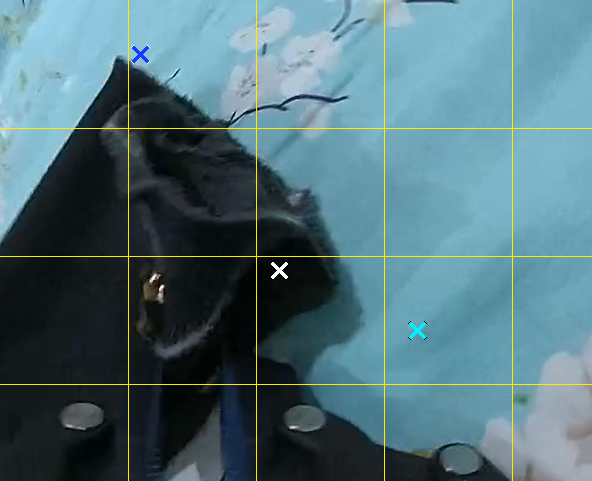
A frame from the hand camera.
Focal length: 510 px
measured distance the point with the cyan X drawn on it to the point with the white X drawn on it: 3.1 centimeters.
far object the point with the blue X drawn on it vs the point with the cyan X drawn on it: The point with the blue X drawn on it.
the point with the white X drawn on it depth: 10.8 centimeters.
